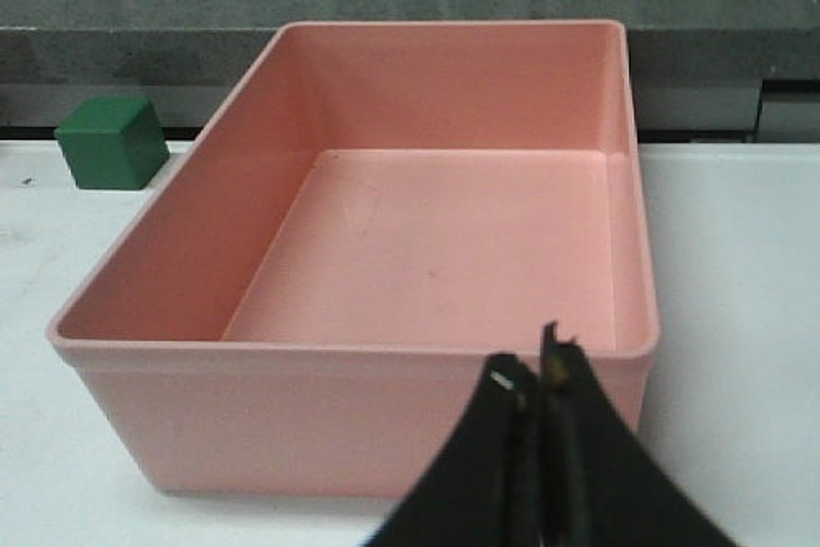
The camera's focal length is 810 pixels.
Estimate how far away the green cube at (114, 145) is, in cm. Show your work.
Real size ≈ 7.7 cm
Opposite edges: (94, 96), (133, 190)
Size in pixels = √((133 − 94)² + (190 − 96)²) = 102 px
Depth = focal length × real size / size in pixels = 810 × 7.7 / 102 = 61.1 cm
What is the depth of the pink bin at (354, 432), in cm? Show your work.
Real size ≈ 23.9 cm
Opposite edges: (100, 263), (652, 257)
Size in pixels = √((652 − 100)² + (263 − 257)²) = 552 px
Depth = focal length × real size / size in pixels = 810 × 23.9 / 552 = 35.1 cm
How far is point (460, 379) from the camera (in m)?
0.32
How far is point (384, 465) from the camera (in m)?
0.35
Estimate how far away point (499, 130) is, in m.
0.60
